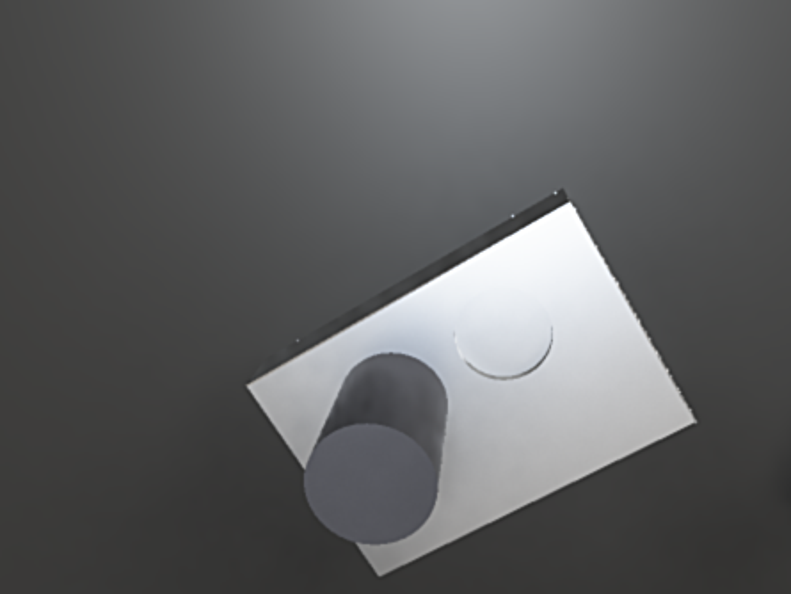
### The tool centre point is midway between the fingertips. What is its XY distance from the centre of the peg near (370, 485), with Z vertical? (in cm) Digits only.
5.4

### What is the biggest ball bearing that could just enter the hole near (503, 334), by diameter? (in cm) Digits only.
3.0

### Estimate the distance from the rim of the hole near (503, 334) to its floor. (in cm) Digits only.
0.3

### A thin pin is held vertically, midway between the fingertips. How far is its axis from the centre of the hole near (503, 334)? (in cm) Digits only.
3.0

